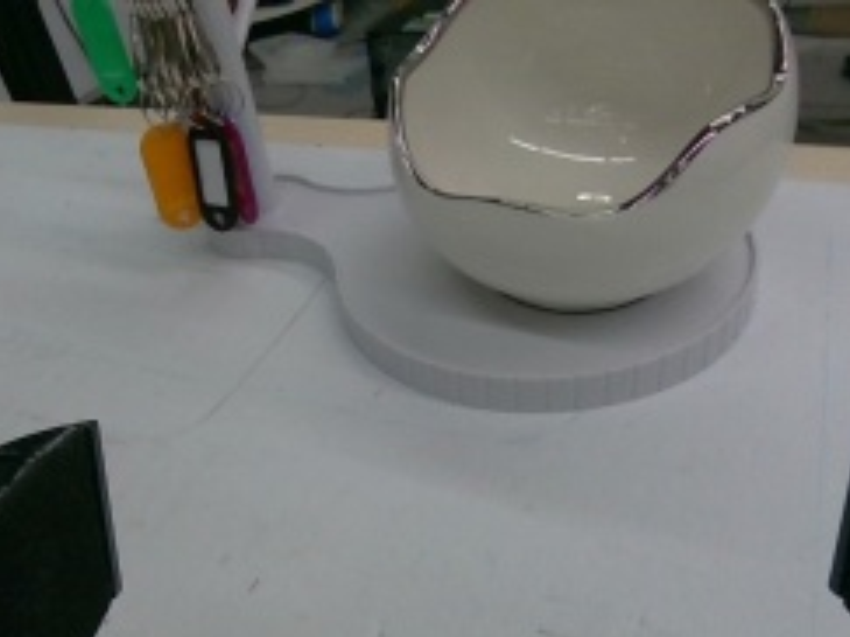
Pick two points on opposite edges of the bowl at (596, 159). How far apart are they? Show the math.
True span ≈ 12.0 cm
Edge pixels: (393, 155), (781, 155)
Apparent span = 781 - 393 = 388 px
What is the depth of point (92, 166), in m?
0.471
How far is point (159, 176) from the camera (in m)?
0.329
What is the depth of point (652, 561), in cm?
21.5
